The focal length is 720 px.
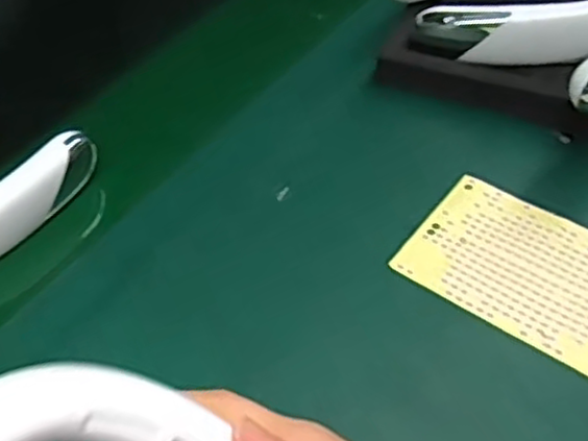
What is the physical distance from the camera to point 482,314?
0.510 m

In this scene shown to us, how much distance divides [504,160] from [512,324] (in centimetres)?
14.9

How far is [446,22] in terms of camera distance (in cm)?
65.5

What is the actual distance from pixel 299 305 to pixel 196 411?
0.226 meters

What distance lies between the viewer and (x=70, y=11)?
1631mm

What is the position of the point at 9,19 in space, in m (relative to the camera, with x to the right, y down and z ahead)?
(-0.702, -0.498, 1.651)

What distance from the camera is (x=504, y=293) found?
0.523 meters

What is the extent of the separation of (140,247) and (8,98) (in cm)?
141.7

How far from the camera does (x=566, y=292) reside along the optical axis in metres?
0.527

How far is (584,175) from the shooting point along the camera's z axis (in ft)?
2.016

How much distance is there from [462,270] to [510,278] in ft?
0.101

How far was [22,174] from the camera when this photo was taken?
52.6 cm

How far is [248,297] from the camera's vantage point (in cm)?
49.4

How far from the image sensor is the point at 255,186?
56.4cm

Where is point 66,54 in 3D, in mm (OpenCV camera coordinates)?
(-561, -409, 1680)

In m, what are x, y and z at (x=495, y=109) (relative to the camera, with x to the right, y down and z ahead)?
(0.161, -0.094, 0.630)
